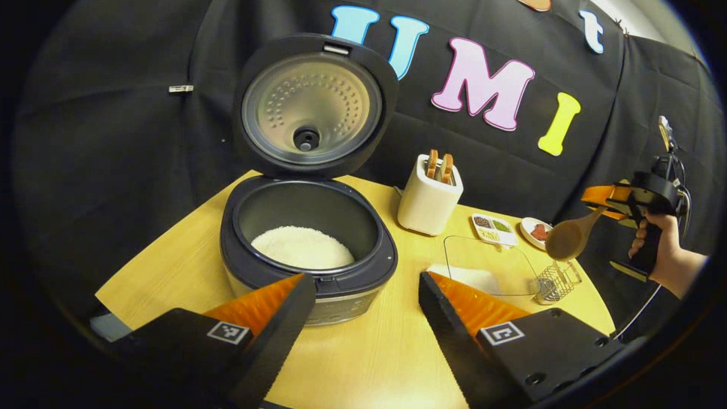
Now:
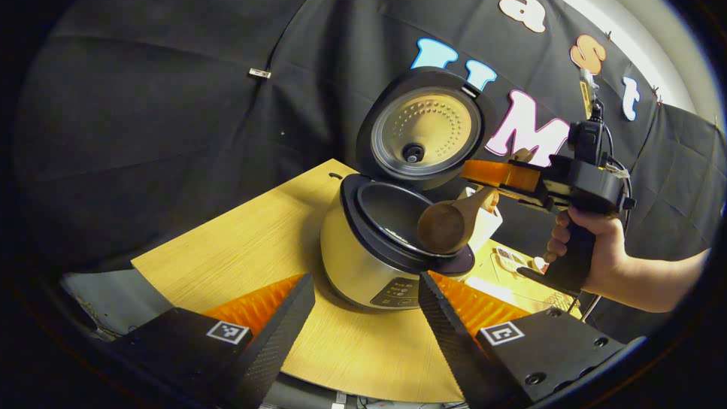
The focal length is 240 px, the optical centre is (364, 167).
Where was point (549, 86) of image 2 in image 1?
[494, 26]
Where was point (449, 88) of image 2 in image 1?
[312, 53]
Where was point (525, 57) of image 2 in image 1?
[458, 2]
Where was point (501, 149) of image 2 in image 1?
[454, 104]
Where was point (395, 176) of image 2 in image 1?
[298, 169]
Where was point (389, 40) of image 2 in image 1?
[302, 19]
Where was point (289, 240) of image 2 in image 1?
[211, 256]
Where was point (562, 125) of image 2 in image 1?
[521, 66]
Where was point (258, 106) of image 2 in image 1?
[190, 120]
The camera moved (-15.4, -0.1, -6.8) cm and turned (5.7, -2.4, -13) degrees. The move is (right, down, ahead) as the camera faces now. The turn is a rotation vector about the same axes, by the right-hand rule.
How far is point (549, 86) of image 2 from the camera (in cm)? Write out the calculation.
Same point in image 1: (494, 26)
Lens distortion: too large to triangulate
Depth by eye ≈ 71.4 cm
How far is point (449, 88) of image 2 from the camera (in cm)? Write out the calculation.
Same point in image 1: (312, 53)
Lens distortion: too large to triangulate
Depth by eye ≈ 34.3 cm
